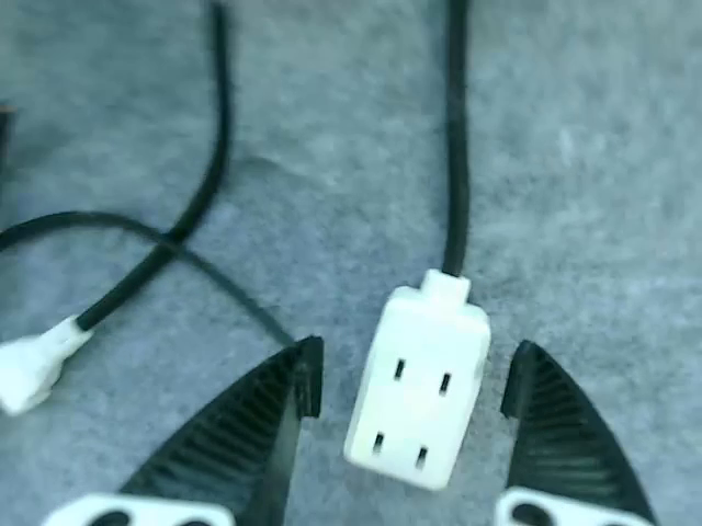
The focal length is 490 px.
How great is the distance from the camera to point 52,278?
0.168m

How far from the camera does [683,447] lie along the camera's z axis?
14.2 cm

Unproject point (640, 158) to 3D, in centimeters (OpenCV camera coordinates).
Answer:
(7.1, -2.7, 12.8)

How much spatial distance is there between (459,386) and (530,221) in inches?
1.93

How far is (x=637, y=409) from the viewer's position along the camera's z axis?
14.2cm

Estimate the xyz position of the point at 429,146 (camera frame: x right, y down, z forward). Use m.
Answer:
(0.018, -0.033, 0.137)

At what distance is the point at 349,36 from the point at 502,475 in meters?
0.137

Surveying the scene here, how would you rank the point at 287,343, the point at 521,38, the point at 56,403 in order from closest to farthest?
the point at 521,38
the point at 287,343
the point at 56,403

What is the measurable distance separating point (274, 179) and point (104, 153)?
56mm

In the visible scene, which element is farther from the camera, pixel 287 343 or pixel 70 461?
pixel 70 461

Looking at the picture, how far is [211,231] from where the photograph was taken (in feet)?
0.504

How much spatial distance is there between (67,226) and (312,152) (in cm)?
8.7

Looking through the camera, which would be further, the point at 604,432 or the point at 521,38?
the point at 521,38

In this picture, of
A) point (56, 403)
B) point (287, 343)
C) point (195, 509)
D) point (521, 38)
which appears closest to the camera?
point (195, 509)

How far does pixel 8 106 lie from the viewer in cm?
15.7

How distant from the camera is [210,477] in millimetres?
81

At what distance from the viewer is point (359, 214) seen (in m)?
0.144

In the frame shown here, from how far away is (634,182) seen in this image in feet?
0.426

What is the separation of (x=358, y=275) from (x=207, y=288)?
0.049m

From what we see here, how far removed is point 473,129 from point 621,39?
0.134 ft

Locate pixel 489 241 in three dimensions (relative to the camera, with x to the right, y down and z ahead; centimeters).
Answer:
(3.5, -0.6, 14.0)

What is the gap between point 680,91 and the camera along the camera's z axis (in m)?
0.123

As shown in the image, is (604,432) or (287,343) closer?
(604,432)
